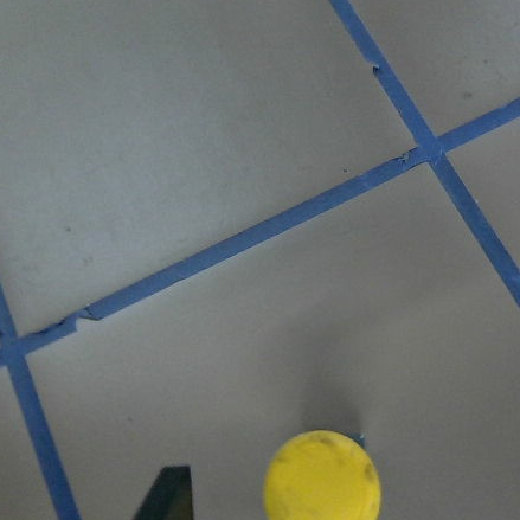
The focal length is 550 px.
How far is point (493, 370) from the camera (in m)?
0.261
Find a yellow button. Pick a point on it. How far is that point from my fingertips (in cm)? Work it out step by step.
Where the fingertips would meet: pixel (356, 478), depth ≈ 16.0 cm
Yellow button: pixel (321, 494), depth ≈ 17.9 cm
Forward = object depth - fingertip depth = 17.9 - 16.0 = 1.9 cm
Right of the fingertips ≈ -1.0 cm
Down from the fingertips ≈ 1.2 cm
Distance = sqrt(forward^2 + right^2 + down^2) = sqrt(1.9^2 + (-1.0)^2 + 1.2^2) = 2.5 cm
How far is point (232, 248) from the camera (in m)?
0.288
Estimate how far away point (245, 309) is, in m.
0.279
